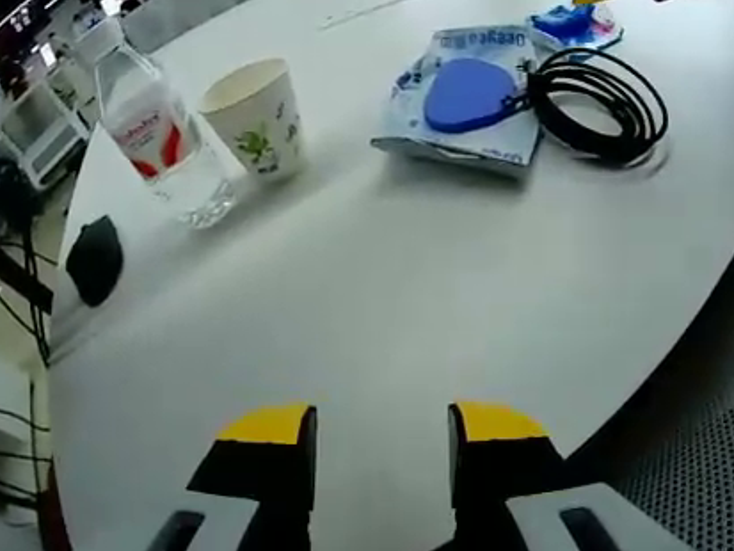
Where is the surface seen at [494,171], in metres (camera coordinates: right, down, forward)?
(0.085, -0.068, 0.232)

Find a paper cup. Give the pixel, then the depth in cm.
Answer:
[256,125], 23.2 cm

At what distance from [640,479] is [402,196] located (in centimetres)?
21.5

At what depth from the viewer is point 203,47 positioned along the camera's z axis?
0.622 metres

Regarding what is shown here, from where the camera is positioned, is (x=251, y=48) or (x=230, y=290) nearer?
(x=230, y=290)

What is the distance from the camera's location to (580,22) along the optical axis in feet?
0.979

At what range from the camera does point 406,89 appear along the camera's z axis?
0.969 feet

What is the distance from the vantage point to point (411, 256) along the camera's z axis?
213 mm

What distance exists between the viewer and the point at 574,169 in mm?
215

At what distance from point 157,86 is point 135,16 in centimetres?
102.5

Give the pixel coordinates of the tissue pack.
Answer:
[576,20]

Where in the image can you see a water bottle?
(159, 148)

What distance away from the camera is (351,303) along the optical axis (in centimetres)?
20.7

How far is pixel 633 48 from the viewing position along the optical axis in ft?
0.915

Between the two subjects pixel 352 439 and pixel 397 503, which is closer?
pixel 397 503

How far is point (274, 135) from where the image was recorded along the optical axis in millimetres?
245

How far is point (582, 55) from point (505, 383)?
0.329 meters

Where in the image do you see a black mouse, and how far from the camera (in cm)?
(93, 258), 26.5 cm

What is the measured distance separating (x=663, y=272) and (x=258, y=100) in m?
0.269

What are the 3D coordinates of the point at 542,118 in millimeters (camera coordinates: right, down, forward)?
(126, -111, 230)

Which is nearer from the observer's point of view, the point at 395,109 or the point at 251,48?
the point at 395,109
